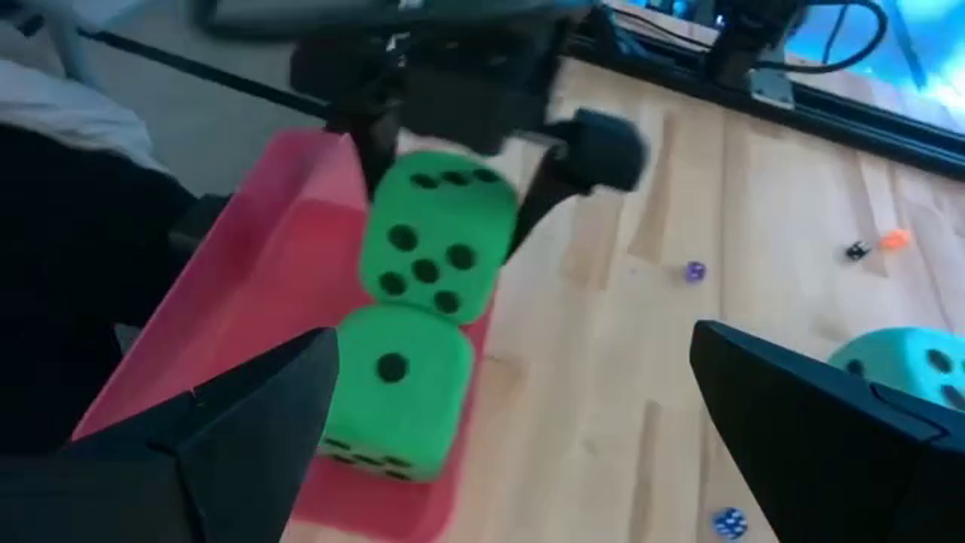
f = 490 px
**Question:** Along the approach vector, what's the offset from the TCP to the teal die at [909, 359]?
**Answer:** I'd say 0.178 meters.

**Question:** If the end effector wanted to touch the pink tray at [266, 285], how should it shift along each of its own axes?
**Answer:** You'd move 0.168 meters left, 0.082 meters down and 0.238 meters forward.

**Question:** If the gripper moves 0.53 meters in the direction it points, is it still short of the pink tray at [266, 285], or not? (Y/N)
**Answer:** N

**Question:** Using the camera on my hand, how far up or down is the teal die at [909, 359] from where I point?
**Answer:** 0.109 meters down relative to the gripper axis.

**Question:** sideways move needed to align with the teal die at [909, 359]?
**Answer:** Maybe 0.266 meters right.

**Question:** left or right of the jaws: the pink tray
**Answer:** The pink tray? left.

